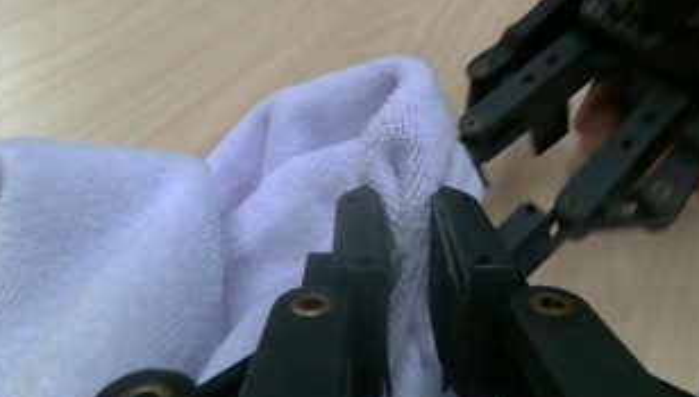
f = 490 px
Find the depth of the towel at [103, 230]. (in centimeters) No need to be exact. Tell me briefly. The towel at [103, 230] sits about 12 centimetres away.
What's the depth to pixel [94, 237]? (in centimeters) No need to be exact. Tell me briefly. 12 centimetres, roughly.
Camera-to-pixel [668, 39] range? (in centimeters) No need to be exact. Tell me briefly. About 15 centimetres from the camera.
